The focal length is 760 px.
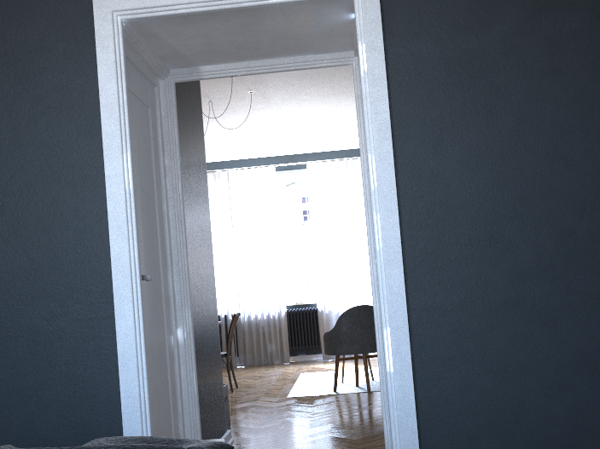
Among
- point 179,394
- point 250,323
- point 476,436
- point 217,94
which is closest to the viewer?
point 476,436

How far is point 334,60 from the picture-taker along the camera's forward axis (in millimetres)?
4064

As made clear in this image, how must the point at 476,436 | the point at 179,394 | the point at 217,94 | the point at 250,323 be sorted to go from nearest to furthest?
the point at 476,436 < the point at 179,394 < the point at 217,94 < the point at 250,323

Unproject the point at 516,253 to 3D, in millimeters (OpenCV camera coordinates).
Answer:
(859, 116, 2996)

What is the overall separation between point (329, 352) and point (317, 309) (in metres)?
3.35

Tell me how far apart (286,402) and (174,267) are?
10.1 feet

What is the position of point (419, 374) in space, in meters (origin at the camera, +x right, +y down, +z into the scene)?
(0.47, 0.60, 2.98)

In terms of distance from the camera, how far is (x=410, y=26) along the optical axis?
3102 millimetres

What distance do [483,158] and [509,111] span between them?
0.22 m

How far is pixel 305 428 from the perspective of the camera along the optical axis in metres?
5.38

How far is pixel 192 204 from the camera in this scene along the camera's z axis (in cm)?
465

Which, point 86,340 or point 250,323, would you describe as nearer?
point 86,340

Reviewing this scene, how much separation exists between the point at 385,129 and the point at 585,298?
1034 mm

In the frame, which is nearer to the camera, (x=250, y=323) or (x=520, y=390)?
(x=520, y=390)

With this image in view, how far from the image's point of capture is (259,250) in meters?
10.6

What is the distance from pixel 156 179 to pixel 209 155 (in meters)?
6.88

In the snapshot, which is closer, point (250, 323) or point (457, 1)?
point (457, 1)

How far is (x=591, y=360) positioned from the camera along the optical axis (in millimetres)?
2943

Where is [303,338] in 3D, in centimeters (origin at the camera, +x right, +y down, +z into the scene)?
(5, 159, 1049)

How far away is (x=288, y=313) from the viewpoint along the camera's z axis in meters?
10.5

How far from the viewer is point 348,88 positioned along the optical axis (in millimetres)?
7741

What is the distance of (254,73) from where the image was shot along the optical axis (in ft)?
13.5

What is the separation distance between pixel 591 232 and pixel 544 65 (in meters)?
0.69
